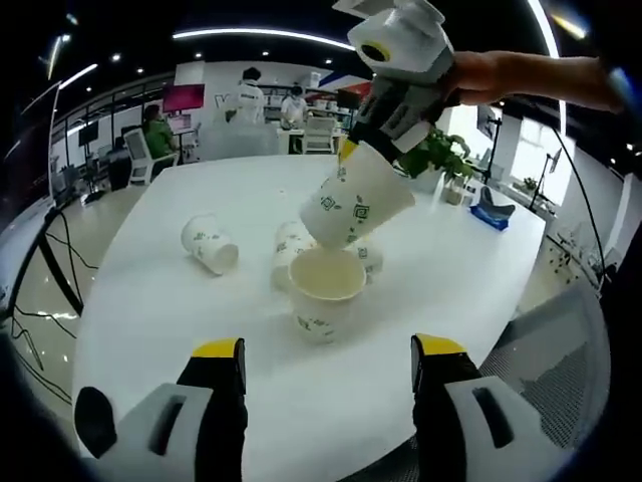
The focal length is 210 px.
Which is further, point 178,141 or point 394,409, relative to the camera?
point 178,141

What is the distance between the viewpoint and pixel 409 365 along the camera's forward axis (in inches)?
8.33

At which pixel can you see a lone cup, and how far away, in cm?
[211,244], 27.6 cm

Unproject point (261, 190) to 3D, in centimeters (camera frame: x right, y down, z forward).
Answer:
(-20.0, -15.3, 61.1)

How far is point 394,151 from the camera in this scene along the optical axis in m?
0.176

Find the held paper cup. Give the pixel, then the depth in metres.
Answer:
[356, 206], 0.171 metres

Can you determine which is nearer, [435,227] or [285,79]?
[435,227]

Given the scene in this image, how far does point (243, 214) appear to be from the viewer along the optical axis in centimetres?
47.3

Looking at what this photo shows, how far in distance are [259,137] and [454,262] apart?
108.6 cm

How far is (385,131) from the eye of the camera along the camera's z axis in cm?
17.0

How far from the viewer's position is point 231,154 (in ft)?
3.163

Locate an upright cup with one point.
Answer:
(326, 293)

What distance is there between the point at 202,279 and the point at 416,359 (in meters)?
0.313

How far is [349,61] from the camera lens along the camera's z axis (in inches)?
151.42

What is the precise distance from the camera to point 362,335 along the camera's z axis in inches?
9.70

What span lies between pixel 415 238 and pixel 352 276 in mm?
322

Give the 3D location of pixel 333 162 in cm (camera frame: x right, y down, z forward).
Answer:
(3.2, -40.4, 103.9)

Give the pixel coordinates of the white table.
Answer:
[149,321]

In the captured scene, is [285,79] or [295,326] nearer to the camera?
[295,326]

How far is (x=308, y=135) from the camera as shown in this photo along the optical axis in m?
2.653

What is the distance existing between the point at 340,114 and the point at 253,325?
5.216 metres
